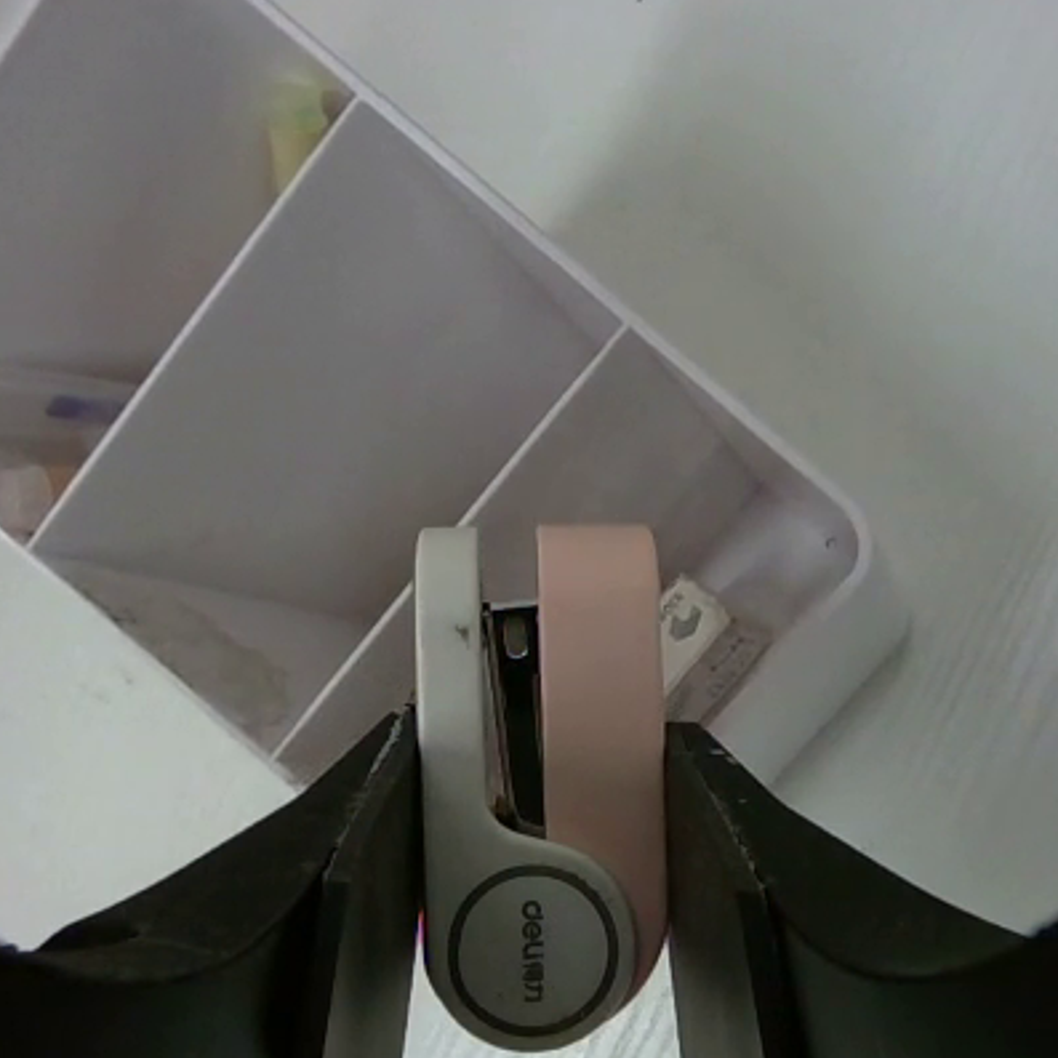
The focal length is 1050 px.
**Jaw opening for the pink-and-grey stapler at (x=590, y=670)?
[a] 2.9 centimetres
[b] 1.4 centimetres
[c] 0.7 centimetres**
a

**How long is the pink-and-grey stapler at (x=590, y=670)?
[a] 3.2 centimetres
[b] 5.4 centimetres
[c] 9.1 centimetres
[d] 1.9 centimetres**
b

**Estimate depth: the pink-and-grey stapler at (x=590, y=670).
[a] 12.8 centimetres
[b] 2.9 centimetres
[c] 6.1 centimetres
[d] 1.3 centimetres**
a

